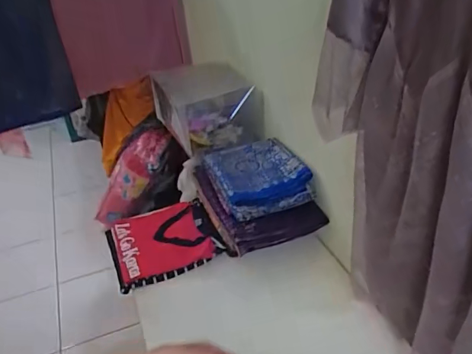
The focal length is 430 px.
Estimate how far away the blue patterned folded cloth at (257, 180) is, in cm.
116.6
